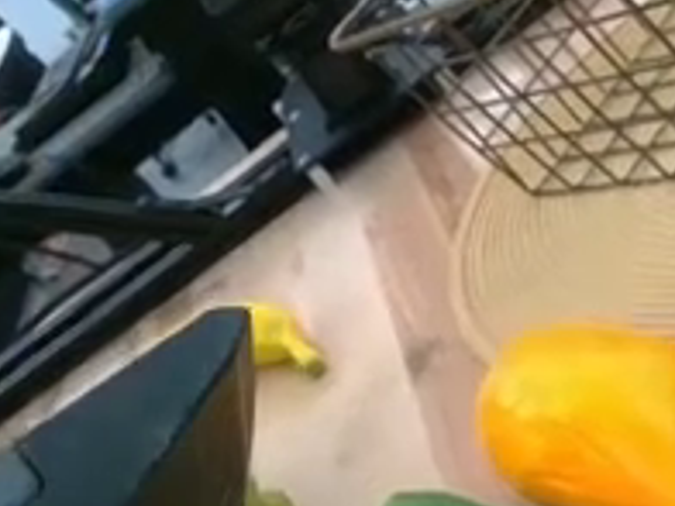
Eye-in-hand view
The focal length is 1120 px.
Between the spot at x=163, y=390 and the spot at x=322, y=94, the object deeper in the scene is the spot at x=322, y=94.
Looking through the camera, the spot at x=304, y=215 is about 0.747 meters away.
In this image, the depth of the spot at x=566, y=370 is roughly 0.333 meters.
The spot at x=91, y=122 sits 1.230 meters from the camera.
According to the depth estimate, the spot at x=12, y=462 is 0.077 meters from the camera.
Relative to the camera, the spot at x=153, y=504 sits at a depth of 0.079 meters.
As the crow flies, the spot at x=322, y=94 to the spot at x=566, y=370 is 0.478 meters.
